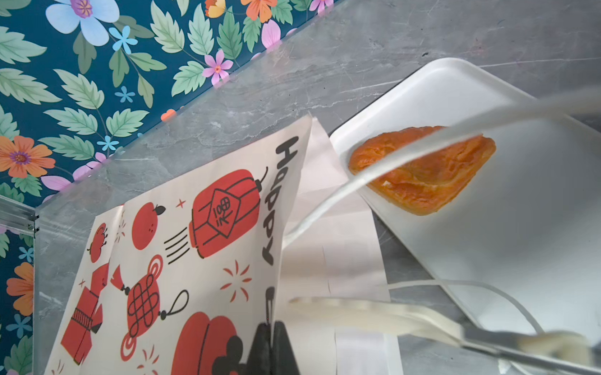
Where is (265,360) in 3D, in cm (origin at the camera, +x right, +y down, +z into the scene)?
(-1.1, 5.0, 7.1)

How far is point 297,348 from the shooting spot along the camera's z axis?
0.207 metres

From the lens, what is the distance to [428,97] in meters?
0.351

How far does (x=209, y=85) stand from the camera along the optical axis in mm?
481

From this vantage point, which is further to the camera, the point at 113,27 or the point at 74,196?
the point at 74,196

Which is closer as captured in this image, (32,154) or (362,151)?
(362,151)

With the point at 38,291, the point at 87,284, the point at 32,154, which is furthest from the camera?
the point at 32,154

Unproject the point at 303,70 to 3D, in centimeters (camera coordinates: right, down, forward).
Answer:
(0.2, -18.8, 42.9)

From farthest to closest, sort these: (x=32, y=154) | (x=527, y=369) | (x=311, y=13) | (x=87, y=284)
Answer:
1. (x=311, y=13)
2. (x=32, y=154)
3. (x=87, y=284)
4. (x=527, y=369)

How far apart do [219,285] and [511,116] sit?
362 millimetres

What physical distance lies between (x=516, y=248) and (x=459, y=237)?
4.6 cm

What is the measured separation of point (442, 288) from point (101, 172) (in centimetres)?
54.4

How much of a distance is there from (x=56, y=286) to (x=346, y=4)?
674 mm

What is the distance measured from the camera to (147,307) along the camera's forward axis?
144mm

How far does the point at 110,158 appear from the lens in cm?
44.8

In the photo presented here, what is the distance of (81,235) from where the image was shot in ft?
1.179

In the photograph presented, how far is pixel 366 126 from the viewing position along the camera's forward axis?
1.145 feet

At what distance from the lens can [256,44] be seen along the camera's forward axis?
1.587ft

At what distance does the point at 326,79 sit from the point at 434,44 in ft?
0.531

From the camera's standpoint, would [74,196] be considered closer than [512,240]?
No

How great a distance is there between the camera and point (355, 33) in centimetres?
44.3

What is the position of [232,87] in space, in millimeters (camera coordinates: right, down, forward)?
(-128, -173, 445)

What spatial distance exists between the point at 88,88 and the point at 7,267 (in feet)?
1.105
